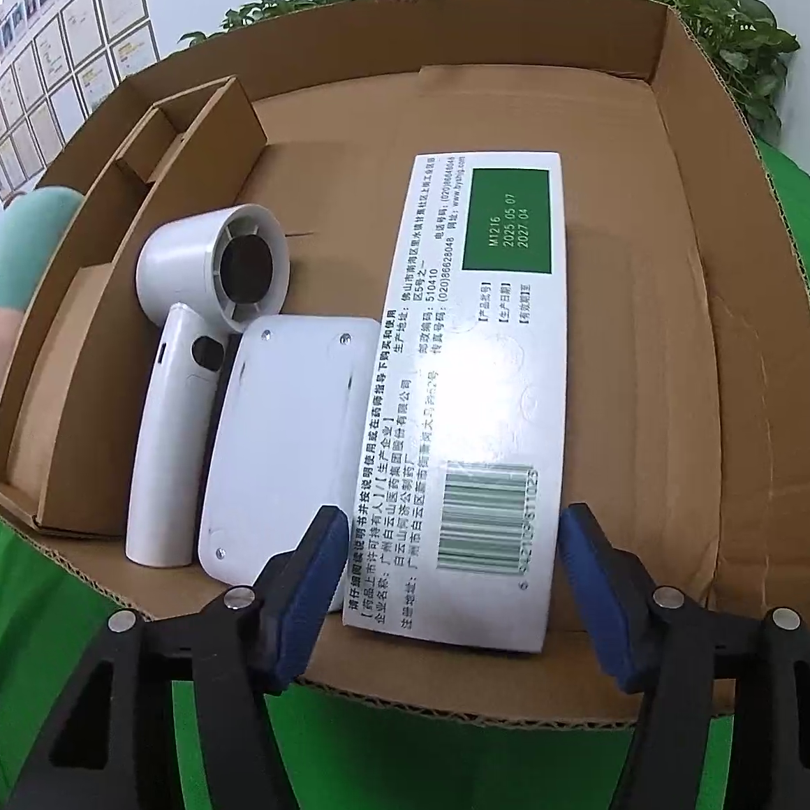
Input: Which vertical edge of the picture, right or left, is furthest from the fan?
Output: right
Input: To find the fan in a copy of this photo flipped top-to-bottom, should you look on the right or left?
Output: left
